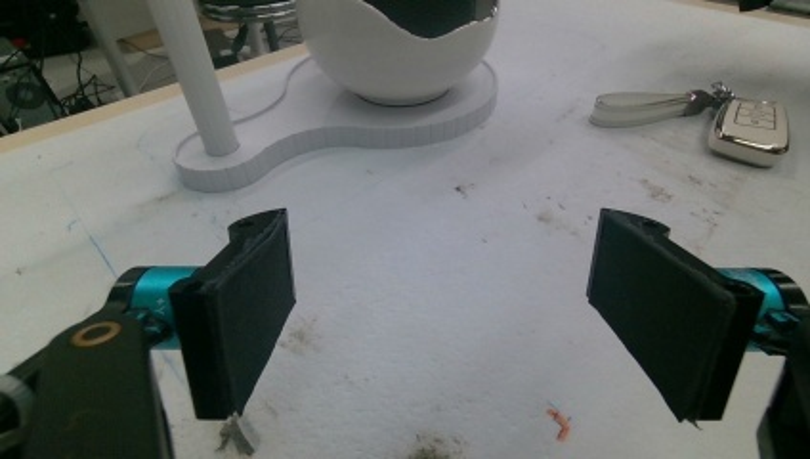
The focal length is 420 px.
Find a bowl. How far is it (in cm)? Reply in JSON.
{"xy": [398, 48], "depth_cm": 24.5}
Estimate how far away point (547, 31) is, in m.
0.468
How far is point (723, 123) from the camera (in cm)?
27.2
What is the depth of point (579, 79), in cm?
36.7
